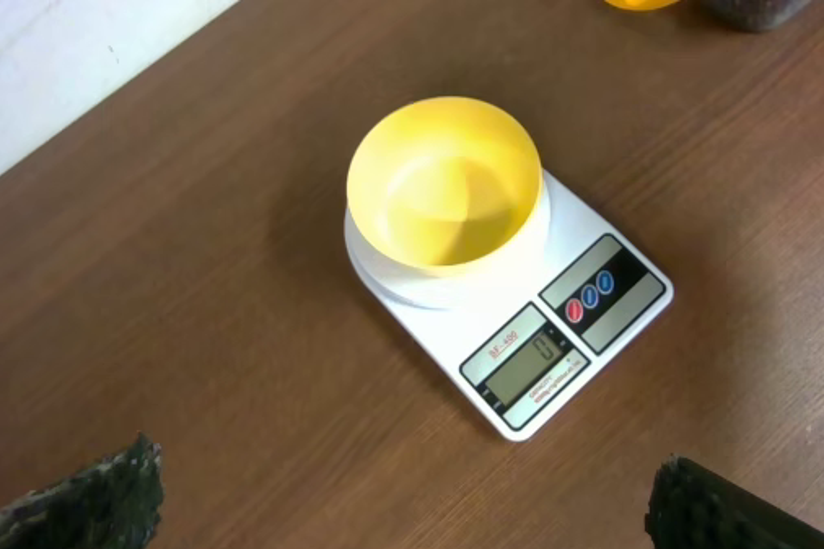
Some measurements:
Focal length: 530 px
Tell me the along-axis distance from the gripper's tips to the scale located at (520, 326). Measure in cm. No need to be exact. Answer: Around 23 centimetres.
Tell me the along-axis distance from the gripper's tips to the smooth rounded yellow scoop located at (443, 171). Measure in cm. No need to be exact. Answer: Around 30 centimetres.
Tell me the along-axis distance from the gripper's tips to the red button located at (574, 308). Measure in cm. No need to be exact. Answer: Around 24 centimetres.
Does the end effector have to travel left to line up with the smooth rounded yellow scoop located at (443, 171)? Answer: No.
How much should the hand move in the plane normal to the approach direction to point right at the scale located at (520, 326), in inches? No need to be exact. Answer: 3 inches to the right and 4 inches down.
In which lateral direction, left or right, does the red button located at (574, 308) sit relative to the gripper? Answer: Right.
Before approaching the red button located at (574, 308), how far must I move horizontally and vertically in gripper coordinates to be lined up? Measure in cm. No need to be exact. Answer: 11 centimetres to the right and 9 centimetres down.
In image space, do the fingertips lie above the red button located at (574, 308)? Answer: No.
